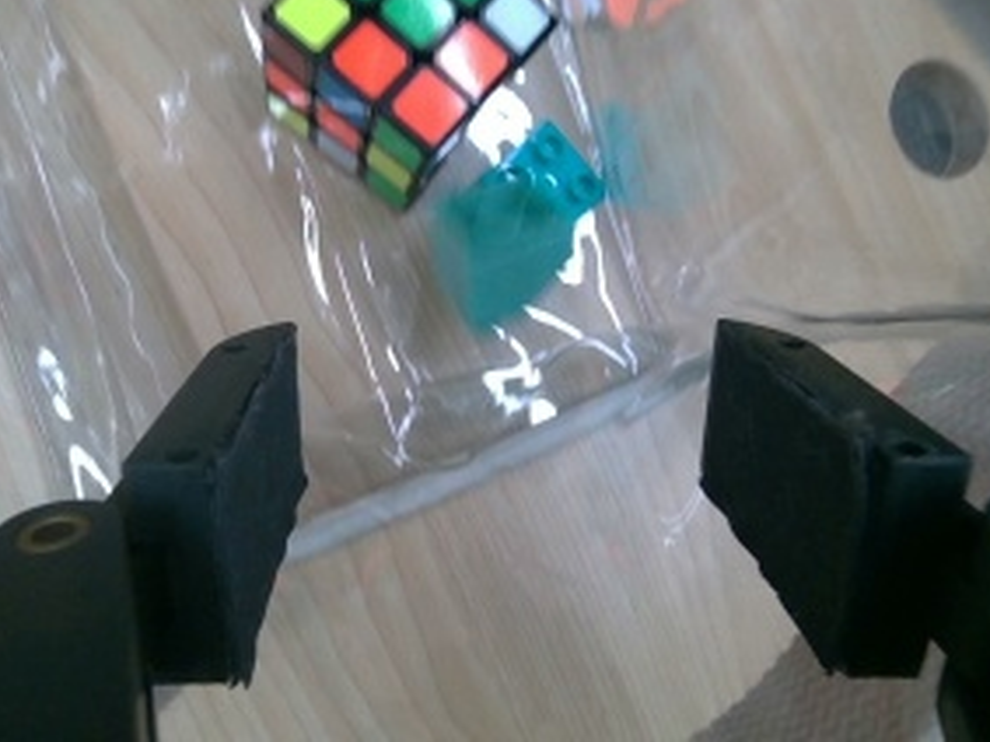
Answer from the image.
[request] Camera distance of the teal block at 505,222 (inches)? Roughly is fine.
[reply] 9 in
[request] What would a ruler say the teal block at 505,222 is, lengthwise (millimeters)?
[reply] 60 mm
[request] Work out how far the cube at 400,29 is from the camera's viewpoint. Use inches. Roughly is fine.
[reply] 8 in
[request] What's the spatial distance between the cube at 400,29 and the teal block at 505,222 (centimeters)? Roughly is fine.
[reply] 7 cm
